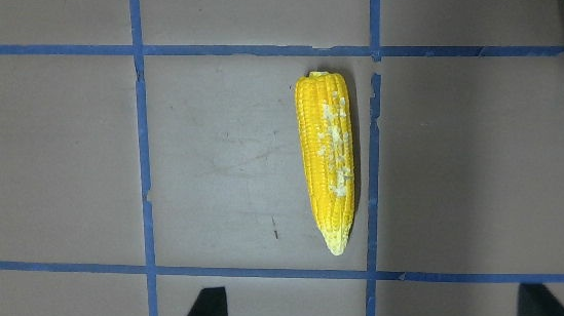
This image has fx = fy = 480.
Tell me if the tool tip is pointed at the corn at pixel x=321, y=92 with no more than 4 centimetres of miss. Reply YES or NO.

NO.

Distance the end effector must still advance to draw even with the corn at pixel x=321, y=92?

About 29.6 centimetres.

